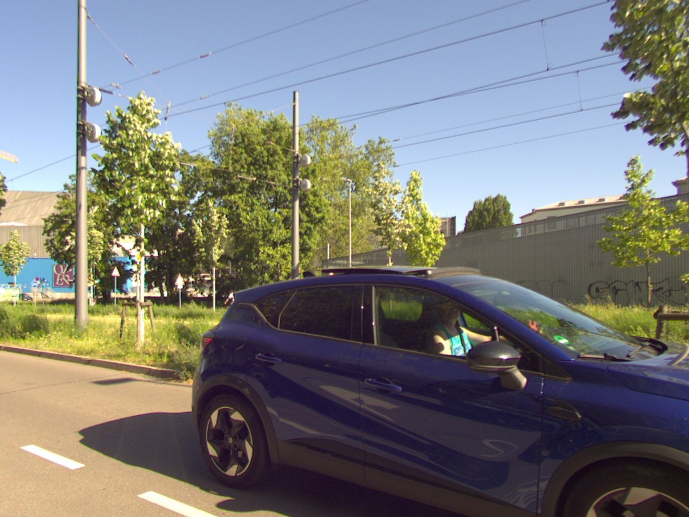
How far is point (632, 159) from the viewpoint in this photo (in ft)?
97.4

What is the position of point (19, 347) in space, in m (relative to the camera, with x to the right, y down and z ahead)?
(-7.72, 2.05, 12.05)

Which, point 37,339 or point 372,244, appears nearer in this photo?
point 37,339

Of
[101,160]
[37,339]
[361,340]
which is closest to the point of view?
[361,340]

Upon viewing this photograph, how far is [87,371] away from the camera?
30.8 feet

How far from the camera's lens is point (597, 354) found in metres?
3.16

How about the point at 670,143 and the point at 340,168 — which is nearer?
the point at 670,143

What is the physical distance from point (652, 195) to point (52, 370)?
29.4 meters

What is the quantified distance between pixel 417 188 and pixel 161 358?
28245mm

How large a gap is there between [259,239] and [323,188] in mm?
12707

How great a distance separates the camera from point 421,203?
3577 centimetres

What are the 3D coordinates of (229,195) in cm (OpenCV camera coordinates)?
(-1000, -528, 4626)

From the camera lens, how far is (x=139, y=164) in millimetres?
11206

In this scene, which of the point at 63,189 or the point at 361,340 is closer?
the point at 361,340

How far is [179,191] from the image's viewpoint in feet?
40.5

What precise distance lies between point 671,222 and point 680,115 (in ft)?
83.8

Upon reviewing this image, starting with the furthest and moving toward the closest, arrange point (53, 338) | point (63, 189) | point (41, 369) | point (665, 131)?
point (63, 189)
point (53, 338)
point (41, 369)
point (665, 131)

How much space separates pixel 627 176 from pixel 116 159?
26404 mm

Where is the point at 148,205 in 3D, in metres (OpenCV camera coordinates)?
(-4.40, -1.15, 11.79)

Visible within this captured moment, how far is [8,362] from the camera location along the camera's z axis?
10.5 metres

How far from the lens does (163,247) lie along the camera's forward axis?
5046cm

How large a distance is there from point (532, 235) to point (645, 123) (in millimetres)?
32620

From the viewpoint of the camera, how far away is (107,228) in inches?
2132
